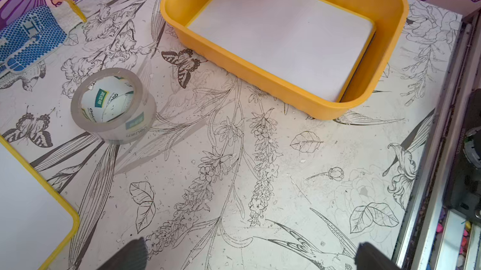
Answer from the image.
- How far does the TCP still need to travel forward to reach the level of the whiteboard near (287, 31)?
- 0.356 meters
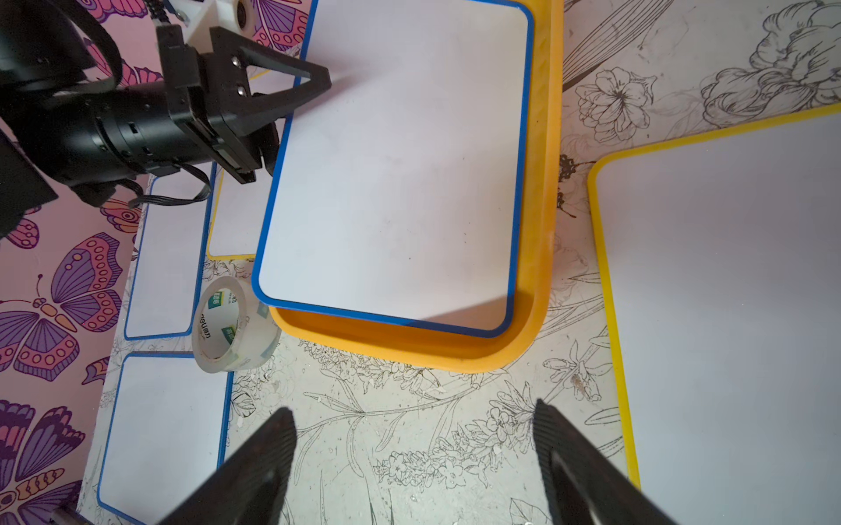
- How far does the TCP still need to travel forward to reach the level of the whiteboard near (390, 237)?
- 0.141 meters
